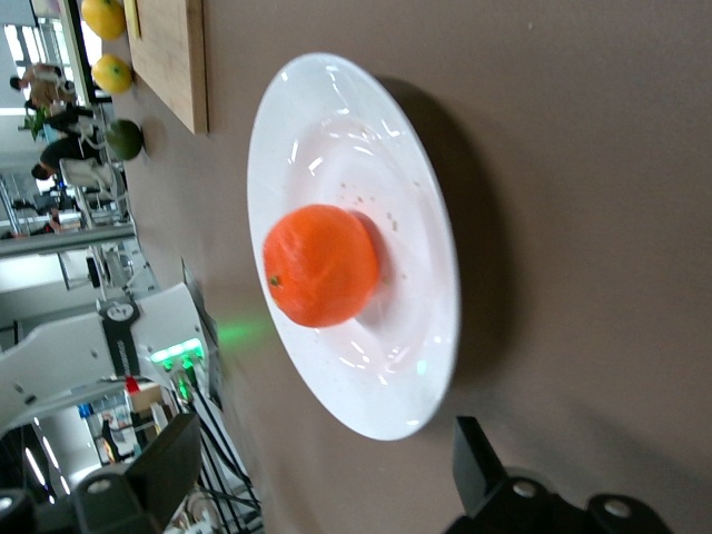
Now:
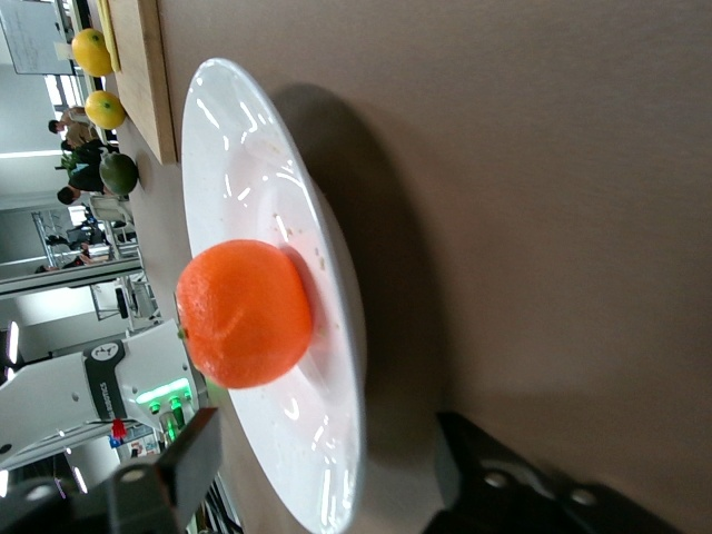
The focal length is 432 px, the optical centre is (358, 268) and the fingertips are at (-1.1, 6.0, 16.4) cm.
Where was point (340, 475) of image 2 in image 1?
[403, 398]
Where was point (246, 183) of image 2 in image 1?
[317, 155]
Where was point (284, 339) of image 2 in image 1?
[360, 286]
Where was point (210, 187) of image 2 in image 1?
[279, 158]
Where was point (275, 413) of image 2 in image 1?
[329, 353]
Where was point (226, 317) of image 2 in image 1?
[320, 266]
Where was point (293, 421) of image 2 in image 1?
[348, 359]
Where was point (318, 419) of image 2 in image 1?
[376, 357]
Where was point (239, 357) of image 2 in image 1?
[328, 298]
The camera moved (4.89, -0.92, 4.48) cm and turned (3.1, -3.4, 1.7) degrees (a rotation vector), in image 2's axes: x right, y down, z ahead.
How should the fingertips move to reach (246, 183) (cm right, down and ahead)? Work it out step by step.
Match in image 1: (317, 155)
Lens distortion: small
Corrected for the turn = (317, 155) rotated by (-3.1, 3.4, -1.7) degrees = (340, 181)
Shift in x = 340 - 246 = 94 px
Pixels from centre = 340 - 358 = -18 px
Depth = (focal length * move right - pixels from centre * move ahead) / shift = (432 * 4.89 - (-18) * 4.48) / 94 = (2112.48 - (-80.64)) / 94 = 2193.12 / 94 = 23.3 cm
Right of the camera = (x - centre x) * depth / focal length = (246 - 358) * 23.3 / 432 = -6.0 cm
Down from the camera = (y - centre y) * depth / focal length = (183 - 268) * 23.3 / 432 = -4.6 cm
Offset = (right, down, depth) - fingertips = (-6.0, -4.6, 23.3) - (-1.1, 6.0, 16.4) = (-4.9, -10.6, 6.9) cm
If I closed now, would that point be between the fingertips? no
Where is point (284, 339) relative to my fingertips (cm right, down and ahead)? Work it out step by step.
Match in image 1: (360, 286)
Lens distortion: small
Corrected for the turn = (360, 286) rotated by (-3.1, 3.4, -1.7) degrees = (387, 309)
Shift in x = 387 - 284 = 103 px
Pixels from centre = 387 - 358 = 29 px
Depth = (focal length * move right - pixels from centre * move ahead) / shift = (432 * 4.89 - 29 * 4.48) / 103 = (2112.48 - 129.92) / 103 = 1982.56 / 103 = 19.2 cm
Right of the camera = (x - centre x) * depth / focal length = (284 - 358) * 19.2 / 432 = -3.3 cm
Down from the camera = (y - centre y) * depth / focal length = (339 - 268) * 19.2 / 432 = 3.2 cm
Offset = (right, down, depth) - fingertips = (-3.3, 3.2, 19.2) - (-1.1, 6.0, 16.4) = (-2.2, -2.8, 2.8) cm
If I closed now, would that point be between the fingertips? no
